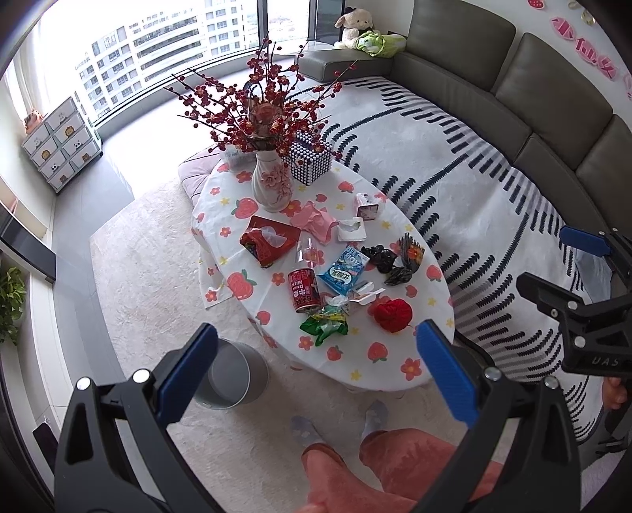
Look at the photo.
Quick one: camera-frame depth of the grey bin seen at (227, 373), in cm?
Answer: The camera is 79.8 cm from the grey bin seen at (227, 373).
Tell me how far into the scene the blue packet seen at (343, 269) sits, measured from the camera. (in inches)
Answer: I'd say 22.9 in.
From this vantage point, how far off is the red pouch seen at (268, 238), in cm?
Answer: It's roughly 59.1 cm from the lens.
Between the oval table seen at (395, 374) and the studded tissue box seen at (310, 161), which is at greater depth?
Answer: The studded tissue box.
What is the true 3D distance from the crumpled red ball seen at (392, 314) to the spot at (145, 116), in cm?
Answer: Just about 281.6 cm.
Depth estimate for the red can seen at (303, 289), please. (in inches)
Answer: 21.0 in from the camera.
